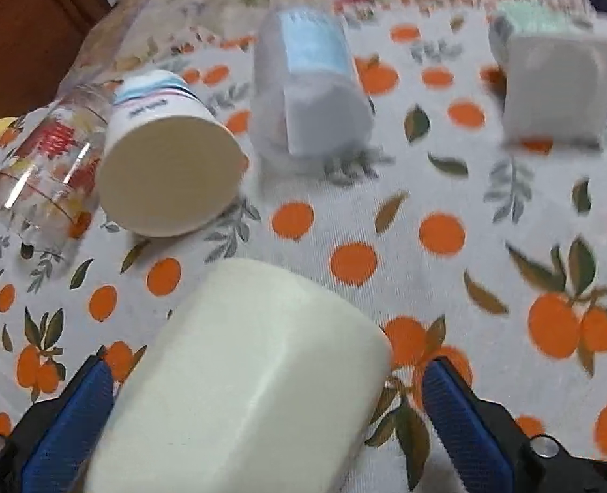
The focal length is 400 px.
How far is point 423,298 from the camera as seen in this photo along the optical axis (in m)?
0.160

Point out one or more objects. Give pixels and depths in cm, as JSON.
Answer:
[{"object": "cream cup", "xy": [225, 439], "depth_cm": 9.2}]

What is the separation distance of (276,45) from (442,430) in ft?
0.578

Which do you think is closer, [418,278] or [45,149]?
[418,278]

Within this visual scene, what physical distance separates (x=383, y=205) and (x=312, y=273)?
46 mm

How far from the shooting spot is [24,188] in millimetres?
184

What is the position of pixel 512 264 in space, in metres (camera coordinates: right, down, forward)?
(0.090, 0.007, 0.157)

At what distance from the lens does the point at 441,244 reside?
16.9 centimetres

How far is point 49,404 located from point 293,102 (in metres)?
0.150

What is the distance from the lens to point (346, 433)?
109mm

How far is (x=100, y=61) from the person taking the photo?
31.74 inches

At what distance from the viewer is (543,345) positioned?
0.138 m

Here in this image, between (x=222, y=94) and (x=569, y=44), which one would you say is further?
(x=222, y=94)

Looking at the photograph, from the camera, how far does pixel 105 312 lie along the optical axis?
0.197 metres

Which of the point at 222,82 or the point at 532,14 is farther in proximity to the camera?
the point at 222,82

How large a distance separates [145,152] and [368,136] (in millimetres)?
112

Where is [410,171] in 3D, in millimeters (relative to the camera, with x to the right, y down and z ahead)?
(53, -37, 190)

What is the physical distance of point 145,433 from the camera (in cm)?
9.3
